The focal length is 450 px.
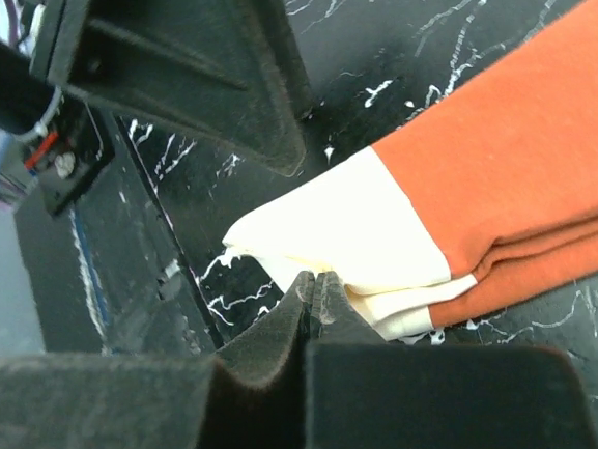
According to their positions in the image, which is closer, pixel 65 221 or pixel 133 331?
pixel 133 331

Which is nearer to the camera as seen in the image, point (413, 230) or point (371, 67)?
point (413, 230)

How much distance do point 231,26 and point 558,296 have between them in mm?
136

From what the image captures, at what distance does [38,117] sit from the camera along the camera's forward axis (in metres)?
0.359

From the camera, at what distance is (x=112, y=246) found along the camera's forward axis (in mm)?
295

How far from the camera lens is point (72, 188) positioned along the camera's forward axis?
332 millimetres

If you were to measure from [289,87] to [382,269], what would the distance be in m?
0.106

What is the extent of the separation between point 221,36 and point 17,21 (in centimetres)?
44.3

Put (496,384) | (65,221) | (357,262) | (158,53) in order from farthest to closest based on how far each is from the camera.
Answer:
(65,221), (357,262), (158,53), (496,384)

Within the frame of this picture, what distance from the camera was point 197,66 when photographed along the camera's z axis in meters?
0.145

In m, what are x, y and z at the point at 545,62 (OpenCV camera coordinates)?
(0.087, -0.057, 0.151)

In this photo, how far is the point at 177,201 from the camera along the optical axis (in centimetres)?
26.8

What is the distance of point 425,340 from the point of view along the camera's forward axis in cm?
16.2

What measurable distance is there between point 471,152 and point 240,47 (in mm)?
87

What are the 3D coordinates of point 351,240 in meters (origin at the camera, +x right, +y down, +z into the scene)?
(0.020, 0.006, 0.168)

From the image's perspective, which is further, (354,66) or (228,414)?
(354,66)

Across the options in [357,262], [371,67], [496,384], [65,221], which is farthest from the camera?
[65,221]

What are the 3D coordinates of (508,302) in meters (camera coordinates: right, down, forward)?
(0.071, 0.026, 0.145)

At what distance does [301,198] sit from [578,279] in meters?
0.103

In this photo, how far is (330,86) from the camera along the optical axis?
0.736 feet

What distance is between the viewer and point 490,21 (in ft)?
0.597

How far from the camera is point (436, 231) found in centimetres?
15.6

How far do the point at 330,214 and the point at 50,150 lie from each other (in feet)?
0.938
